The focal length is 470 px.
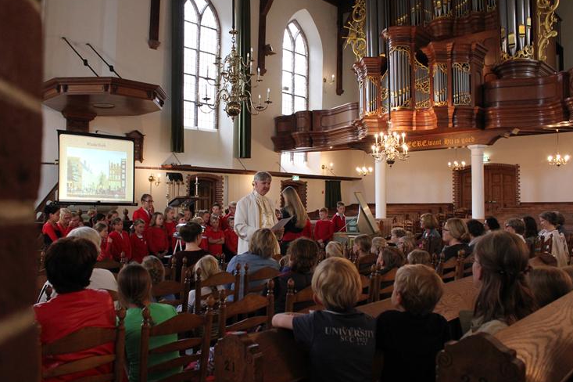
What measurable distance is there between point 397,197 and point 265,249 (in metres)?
16.4

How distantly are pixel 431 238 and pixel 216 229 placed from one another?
353 cm

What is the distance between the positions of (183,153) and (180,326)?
12.8 m

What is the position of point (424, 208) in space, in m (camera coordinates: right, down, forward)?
(5.47, 0.70, 18.72)

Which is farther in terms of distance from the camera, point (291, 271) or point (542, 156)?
point (542, 156)

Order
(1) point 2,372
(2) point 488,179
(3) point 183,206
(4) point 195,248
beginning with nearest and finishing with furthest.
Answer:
(1) point 2,372 → (4) point 195,248 → (3) point 183,206 → (2) point 488,179

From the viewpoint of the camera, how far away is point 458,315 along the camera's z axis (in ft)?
9.03

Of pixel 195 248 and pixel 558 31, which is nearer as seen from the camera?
pixel 195 248

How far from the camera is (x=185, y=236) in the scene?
5056 mm

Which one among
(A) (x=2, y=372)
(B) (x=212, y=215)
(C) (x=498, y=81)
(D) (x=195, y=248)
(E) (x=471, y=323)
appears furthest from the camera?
(C) (x=498, y=81)

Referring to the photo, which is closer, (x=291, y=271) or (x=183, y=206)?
(x=291, y=271)

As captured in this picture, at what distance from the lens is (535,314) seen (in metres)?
1.98

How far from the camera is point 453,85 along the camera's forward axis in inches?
472

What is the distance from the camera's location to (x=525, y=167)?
17.0 m

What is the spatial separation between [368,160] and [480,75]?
892 cm

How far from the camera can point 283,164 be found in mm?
17935

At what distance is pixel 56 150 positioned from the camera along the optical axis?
11.5 meters

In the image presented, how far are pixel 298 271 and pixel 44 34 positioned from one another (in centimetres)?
320

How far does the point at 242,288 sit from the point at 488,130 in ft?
33.8

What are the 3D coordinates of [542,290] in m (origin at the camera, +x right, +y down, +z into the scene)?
(1.45, 0.56, 2.66)

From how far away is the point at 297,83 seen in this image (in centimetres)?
1879

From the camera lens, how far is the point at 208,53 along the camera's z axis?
1569 cm

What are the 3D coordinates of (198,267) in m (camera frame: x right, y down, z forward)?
(-0.70, 0.61, 3.76)
